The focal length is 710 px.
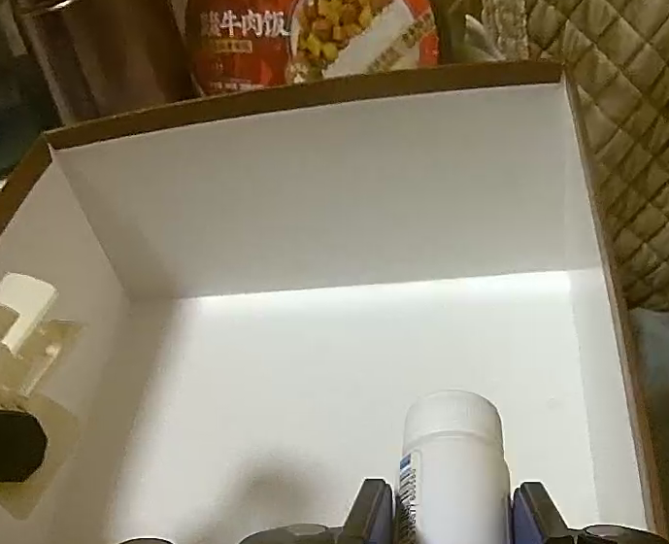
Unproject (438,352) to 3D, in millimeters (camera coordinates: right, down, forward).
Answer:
(47, 37, 329)

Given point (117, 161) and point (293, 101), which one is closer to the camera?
point (293, 101)

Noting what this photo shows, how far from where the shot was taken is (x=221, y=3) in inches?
19.14

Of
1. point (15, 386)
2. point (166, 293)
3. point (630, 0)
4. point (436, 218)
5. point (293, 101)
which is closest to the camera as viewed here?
point (15, 386)

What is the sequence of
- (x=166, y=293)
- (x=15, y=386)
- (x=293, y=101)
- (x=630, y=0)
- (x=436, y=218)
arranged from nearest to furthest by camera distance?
1. (x=15, y=386)
2. (x=293, y=101)
3. (x=436, y=218)
4. (x=166, y=293)
5. (x=630, y=0)

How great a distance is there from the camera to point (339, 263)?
361 millimetres

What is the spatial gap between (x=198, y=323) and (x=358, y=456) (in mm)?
124

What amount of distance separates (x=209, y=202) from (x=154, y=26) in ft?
0.681

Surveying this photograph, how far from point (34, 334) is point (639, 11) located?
1.462 ft

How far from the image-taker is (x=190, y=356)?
36.2cm

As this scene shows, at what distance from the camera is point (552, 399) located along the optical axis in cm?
29.4

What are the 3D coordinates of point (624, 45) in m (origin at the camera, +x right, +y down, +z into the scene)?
(0.202, -0.167, 0.476)

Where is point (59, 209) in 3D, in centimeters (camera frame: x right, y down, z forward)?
(-13.5, -3.2, 33.9)

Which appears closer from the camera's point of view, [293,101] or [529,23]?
[293,101]

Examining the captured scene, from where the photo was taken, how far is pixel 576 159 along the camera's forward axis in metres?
0.256

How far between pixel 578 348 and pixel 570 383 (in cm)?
1.9

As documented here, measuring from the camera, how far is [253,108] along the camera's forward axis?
12.16 inches

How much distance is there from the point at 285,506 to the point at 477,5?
0.387 metres

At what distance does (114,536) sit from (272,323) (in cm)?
13.2

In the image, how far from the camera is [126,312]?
0.394m

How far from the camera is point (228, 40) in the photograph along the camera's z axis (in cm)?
49.7

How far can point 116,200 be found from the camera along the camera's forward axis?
0.351 metres

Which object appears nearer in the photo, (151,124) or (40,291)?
(40,291)
